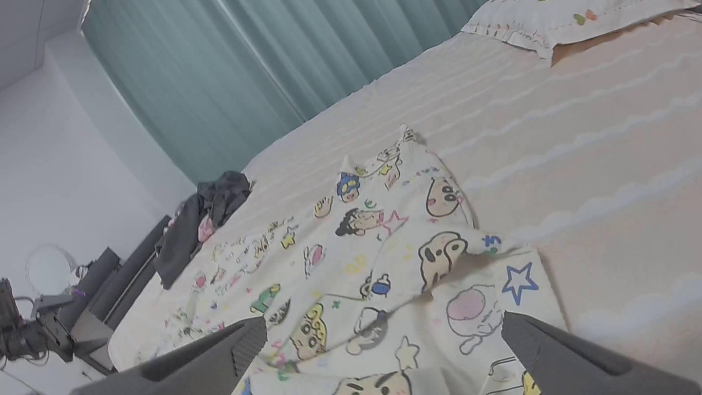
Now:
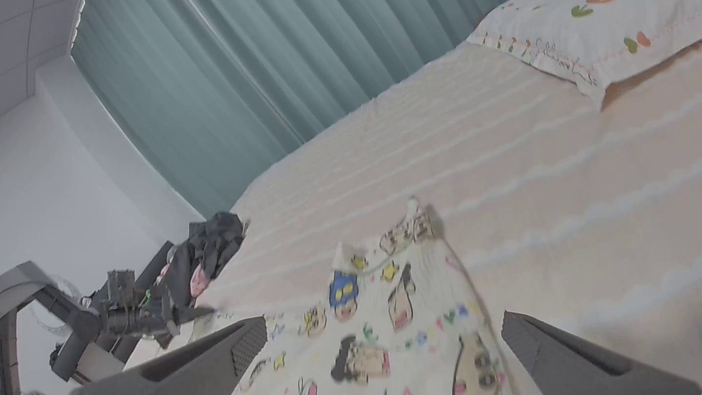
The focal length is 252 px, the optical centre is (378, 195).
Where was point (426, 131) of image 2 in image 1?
[419, 93]
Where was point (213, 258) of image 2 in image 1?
[221, 208]
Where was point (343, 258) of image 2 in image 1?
[348, 165]
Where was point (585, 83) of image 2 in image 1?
[542, 48]
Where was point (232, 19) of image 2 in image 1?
[245, 1]
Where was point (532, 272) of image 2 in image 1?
[485, 151]
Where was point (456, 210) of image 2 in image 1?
[435, 132]
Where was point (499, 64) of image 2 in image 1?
[484, 45]
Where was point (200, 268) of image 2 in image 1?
[208, 217]
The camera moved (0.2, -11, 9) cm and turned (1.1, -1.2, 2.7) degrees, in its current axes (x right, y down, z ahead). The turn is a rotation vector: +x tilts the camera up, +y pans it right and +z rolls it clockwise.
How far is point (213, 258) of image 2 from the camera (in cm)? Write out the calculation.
Same point in image 1: (221, 208)
Lens distortion: too large to triangulate
Depth by eye: about 67.6 cm
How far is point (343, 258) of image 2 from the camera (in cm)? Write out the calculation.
Same point in image 1: (348, 165)
Lens distortion: small
Corrected for the turn = (348, 165) rotated by (-1.1, 1.2, -2.7) degrees = (352, 171)
Disparity in y = 171 - 258 = -87 px
Pixels from centre = 171 - 195 = -24 px
Depth = (focal length * move down - pixels from centre * move ahead) / disparity = (252 * (-11) - (-24) * 9) / (-87) = (-2772 - (-216)) / (-87) = -2556 / (-87) = 29.4 cm
